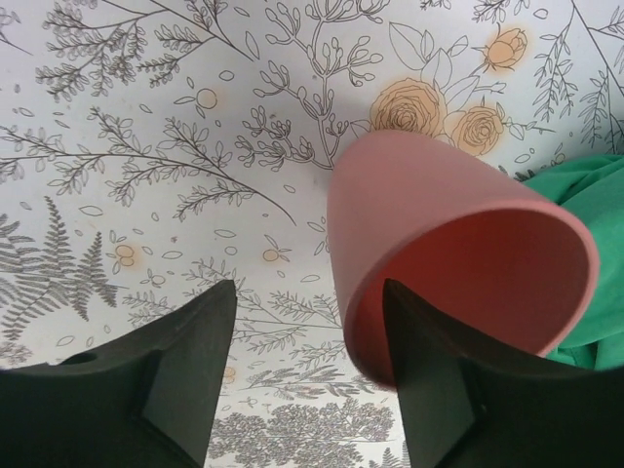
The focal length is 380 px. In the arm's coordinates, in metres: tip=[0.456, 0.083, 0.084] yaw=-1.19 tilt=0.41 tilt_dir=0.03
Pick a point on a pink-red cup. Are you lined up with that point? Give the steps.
Pink-red cup: pixel (423, 216)
Where the gripper would land: (292, 216)
Gap right in the image ≈ 0.024 m
Gap up in the image ≈ 0.046 m
Image right, in the arm's axes = (cos(yaw), sin(yaw)) = (cos(-1.19), sin(-1.19)) = (0.372, -0.928)
Image up, in the arm's axes = (-sin(yaw), cos(yaw)) = (0.928, 0.372)
Move = gap right × image right + gap up × image up = 0.024 × (0.372, -0.928) + 0.046 × (0.928, 0.372) = (0.052, -0.005) m
Target = tip + move = (0.456, 0.083) + (0.052, -0.005) = (0.508, 0.078) m
Distance to move = √(0.052² + (-0.005)²) = 0.052 m
Lined up (within 0.02 m)? 0.052 ≥ 0.02, so no
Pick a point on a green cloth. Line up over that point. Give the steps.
Green cloth: pixel (586, 185)
Where the gripper would land: (292, 216)
Gap right in the image ≈ 0.152 m
Gap up in the image ≈ 0.019 m
Image right, in the arm's axes = (cos(yaw), sin(yaw)) = (cos(-1.19), sin(-1.19)) = (0.372, -0.928)
Image up, in the arm's axes = (-sin(yaw), cos(yaw)) = (0.928, 0.372)
Move = gap right × image right + gap up × image up = 0.152 × (0.372, -0.928) + 0.019 × (0.928, 0.372) = (0.074, -0.134) m
Target = tip + move = (0.456, 0.083) + (0.074, -0.134) = (0.530, -0.051) m
Distance to move = √(0.074² + (-0.134)²) = 0.153 m
Lined up before moving (within 0.02 m)? 0.153 ≥ 0.02, so no
